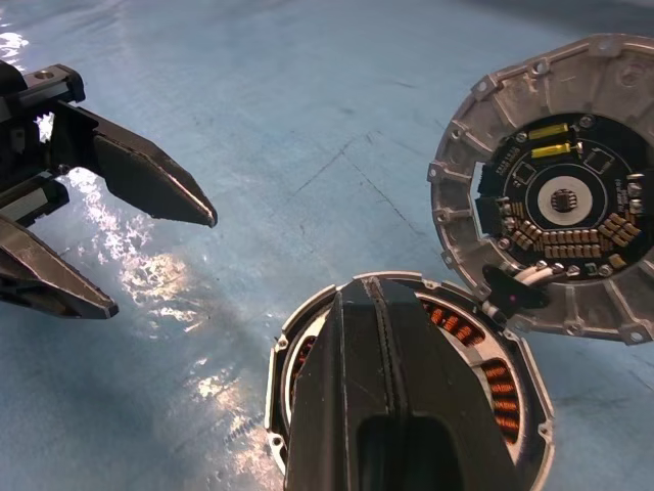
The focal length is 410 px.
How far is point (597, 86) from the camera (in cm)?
10.9
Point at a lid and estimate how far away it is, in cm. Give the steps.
Position in the image: (542, 169)
Opposite edges: (541, 55), (541, 330)
Span in the image = 330 - 55 = 275 px
Physical span ~ 8.8 cm
Distance from the camera = focal length * physical span / span in the image = 410 * 8.8 / 275 = 13.1 cm
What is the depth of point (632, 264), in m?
0.118
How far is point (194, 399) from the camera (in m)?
0.165
